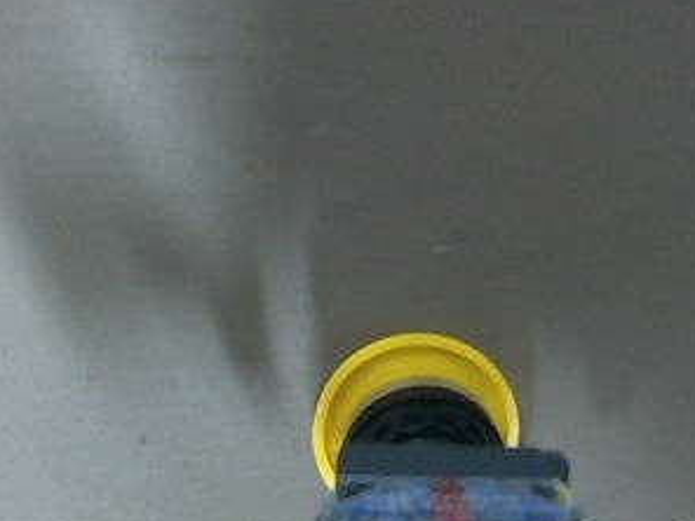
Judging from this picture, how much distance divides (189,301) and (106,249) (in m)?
0.018

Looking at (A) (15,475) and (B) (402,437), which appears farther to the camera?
(A) (15,475)

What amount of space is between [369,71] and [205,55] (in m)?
0.030

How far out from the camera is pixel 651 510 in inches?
8.63

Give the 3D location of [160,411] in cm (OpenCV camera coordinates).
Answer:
(-3.6, 2.9, 21.2)

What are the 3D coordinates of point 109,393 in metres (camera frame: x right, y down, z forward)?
(-0.045, 0.025, 0.211)

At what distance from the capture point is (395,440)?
182mm

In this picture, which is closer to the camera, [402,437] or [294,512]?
[402,437]

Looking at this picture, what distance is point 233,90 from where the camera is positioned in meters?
0.196

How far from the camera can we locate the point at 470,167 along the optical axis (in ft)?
0.657

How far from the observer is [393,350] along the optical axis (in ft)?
0.682

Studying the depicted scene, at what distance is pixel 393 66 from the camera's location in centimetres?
19.5

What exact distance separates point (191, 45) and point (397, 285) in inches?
2.31

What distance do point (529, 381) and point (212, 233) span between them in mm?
67

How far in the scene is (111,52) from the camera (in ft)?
0.637

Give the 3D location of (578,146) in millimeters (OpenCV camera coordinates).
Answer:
(43, -21, 199)

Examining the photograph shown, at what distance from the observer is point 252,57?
0.195 metres

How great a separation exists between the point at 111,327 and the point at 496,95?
0.084 meters

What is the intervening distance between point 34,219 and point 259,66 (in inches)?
1.98

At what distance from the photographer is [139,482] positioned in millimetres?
216

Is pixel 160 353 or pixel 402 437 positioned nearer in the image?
pixel 402 437
